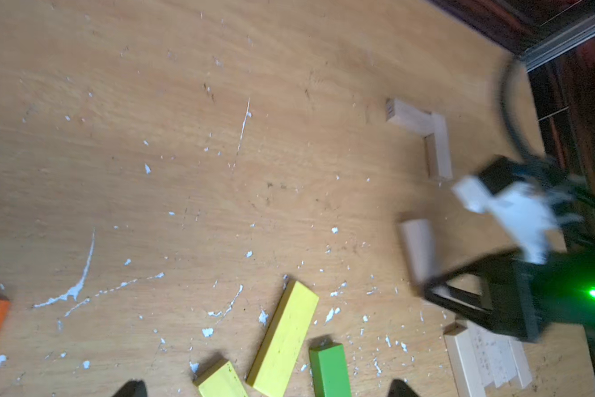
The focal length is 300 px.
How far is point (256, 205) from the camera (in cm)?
28.1
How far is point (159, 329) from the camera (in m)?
0.223
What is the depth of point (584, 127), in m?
0.602
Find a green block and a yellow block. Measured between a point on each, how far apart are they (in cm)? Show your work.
Green block: pixel (333, 394), depth ≈ 26.3 cm
Yellow block: pixel (270, 372), depth ≈ 24.3 cm
Difference across the image ≈ 6.2 cm
Depth difference = 26.3 − 24.3 = 2.0 cm
Straight-line distance = √(difference across the image² + depth difference²) = √(6.2² + 2.0²) = 6.5 cm
